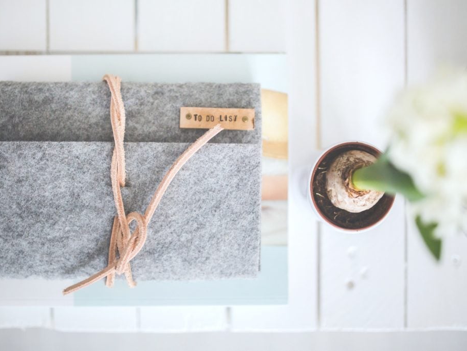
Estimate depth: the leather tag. Approx. 34.1 centimetres.
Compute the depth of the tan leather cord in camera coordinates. Approx. 32.3 centimetres.
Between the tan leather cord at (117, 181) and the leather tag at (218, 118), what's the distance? Approx. 9.6 centimetres.
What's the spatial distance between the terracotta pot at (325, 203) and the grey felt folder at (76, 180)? Approx. 19.8 centimetres.
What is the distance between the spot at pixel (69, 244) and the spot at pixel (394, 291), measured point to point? Approx. 29.2 centimetres.
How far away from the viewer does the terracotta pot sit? Approx. 33.1 centimetres.
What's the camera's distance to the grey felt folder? Approx. 32.9 centimetres.
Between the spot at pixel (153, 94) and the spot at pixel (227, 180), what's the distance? Approx. 9.3 centimetres.
